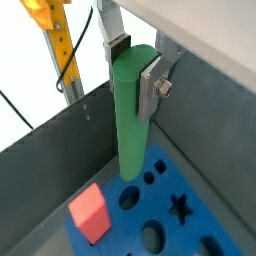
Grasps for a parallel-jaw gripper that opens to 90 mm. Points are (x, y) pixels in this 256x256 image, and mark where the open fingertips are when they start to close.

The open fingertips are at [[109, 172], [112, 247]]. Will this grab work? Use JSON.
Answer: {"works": false, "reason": "slips"}

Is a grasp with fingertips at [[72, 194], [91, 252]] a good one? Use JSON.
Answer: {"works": true}

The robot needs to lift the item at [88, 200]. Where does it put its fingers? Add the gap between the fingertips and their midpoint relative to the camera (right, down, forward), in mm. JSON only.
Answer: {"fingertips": [[72, 231], [108, 195]], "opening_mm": 60, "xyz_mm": [-48, 92, 224]}

